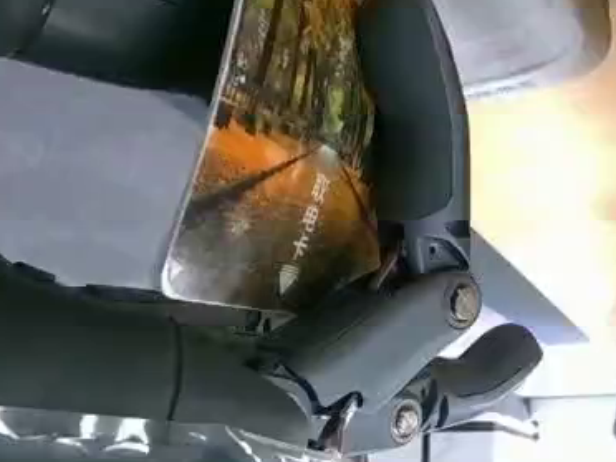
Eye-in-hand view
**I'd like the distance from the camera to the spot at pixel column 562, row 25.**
17.5 centimetres

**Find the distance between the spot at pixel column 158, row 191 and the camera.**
240.4 centimetres

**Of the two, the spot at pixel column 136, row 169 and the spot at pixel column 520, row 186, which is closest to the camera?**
the spot at pixel column 520, row 186

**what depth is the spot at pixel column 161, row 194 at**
242.0 centimetres

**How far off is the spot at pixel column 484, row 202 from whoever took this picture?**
35.7 centimetres

